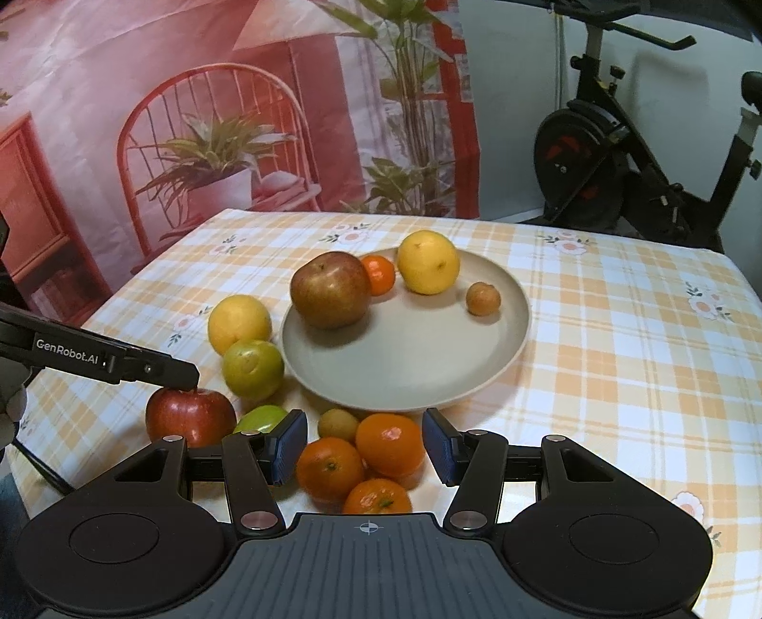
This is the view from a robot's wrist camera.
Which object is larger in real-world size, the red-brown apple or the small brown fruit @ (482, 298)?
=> red-brown apple
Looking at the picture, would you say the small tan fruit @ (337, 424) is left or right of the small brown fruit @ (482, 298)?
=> left
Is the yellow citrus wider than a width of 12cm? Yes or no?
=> no
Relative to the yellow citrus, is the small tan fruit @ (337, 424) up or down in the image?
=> down
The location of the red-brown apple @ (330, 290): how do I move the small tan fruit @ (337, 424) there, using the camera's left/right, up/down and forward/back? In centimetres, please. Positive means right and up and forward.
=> -1.0, 8.7, 5.9
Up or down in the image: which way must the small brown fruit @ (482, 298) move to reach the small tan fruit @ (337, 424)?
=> down
